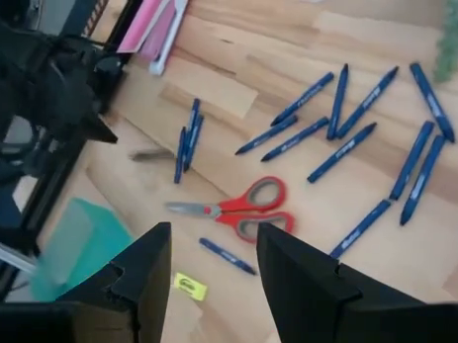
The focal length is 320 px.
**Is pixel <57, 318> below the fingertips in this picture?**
yes

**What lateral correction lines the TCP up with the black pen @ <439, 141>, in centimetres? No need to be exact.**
right by 22 cm

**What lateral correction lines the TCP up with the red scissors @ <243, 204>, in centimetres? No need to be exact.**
right by 6 cm

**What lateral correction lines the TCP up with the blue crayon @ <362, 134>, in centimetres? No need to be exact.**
right by 17 cm

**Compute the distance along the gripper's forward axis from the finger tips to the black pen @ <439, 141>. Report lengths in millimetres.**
around 183 mm

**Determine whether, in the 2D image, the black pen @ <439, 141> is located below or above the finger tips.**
above

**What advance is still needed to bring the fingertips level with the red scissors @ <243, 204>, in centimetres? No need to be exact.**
around 26 cm

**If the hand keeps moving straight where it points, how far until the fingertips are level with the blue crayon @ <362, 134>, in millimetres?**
around 226 mm

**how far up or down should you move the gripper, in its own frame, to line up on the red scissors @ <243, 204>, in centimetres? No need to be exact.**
down by 11 cm

